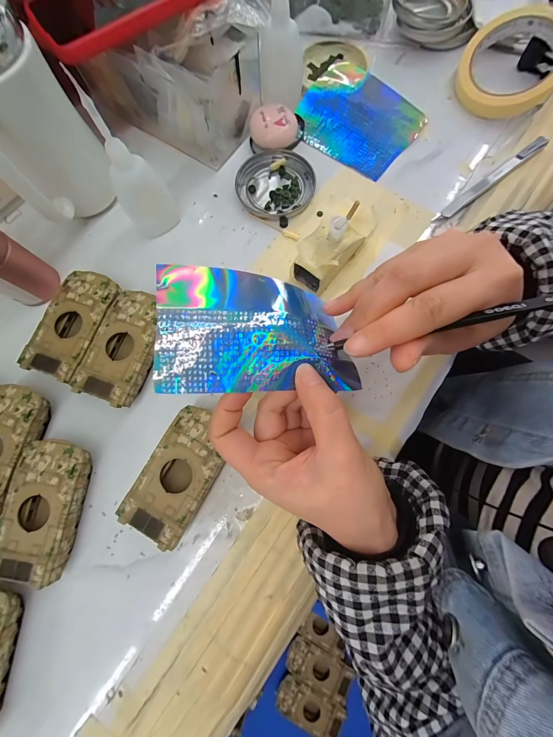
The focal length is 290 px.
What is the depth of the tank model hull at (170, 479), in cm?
22.6
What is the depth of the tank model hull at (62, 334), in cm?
25.6
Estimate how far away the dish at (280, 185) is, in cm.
29.3
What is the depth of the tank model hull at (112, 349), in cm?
25.0
